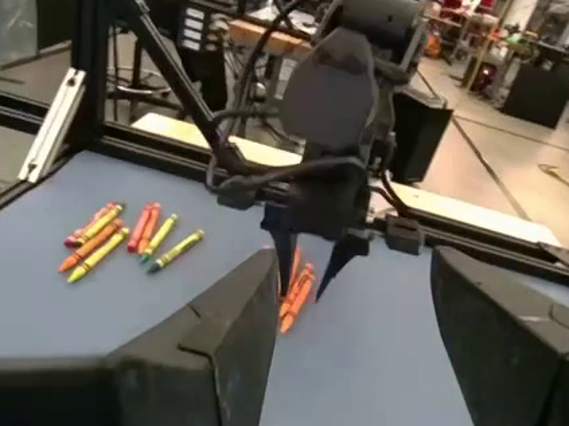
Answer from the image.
Input: What is the true 3D distance from pixel x=468, y=395 to pixel x=43, y=251?
Output: roughly 42.7 centimeters
Input: How far into the scene is pixel x=289, y=251, counting from the camera?
Output: roughly 39.0 centimeters
Input: Please report the distance between the lens and pixel x=386, y=78.
Output: roughly 31.6 centimeters
